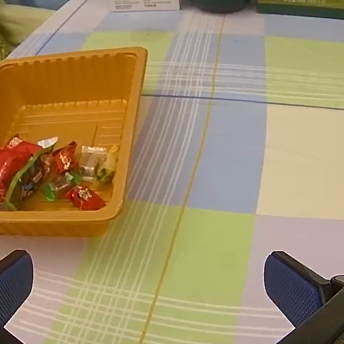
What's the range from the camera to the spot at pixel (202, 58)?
about 57.5 centimetres

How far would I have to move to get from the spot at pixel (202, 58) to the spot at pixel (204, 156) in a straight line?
about 20.2 centimetres

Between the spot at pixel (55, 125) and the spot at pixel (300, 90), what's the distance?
about 32.0 centimetres

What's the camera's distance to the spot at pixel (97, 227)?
about 36.0 centimetres

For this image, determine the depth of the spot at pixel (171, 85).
about 53.6 centimetres

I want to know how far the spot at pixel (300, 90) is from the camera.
about 50.5 centimetres

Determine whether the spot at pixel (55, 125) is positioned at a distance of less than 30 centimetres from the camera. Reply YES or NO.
NO

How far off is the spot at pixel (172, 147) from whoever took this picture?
about 45.5 centimetres

